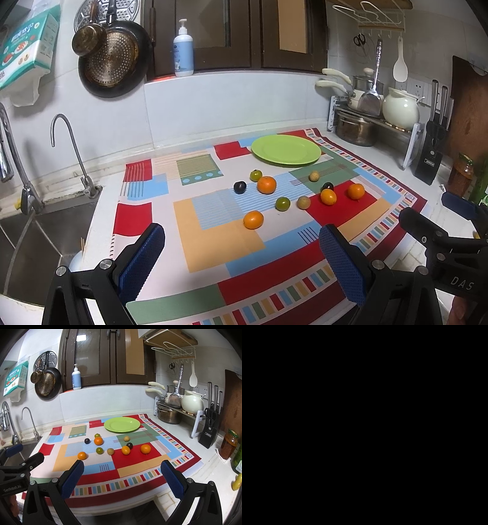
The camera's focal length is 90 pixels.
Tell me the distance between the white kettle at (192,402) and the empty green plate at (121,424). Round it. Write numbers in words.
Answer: Forty-five centimetres
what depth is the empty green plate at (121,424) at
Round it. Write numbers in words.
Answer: Fifty-nine centimetres
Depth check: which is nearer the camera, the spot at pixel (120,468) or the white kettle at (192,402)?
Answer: The spot at pixel (120,468)
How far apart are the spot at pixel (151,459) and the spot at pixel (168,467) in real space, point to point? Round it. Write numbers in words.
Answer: Twenty-six centimetres
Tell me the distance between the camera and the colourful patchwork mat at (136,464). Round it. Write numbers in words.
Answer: Thirty centimetres
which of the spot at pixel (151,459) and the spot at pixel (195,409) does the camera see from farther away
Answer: The spot at pixel (195,409)
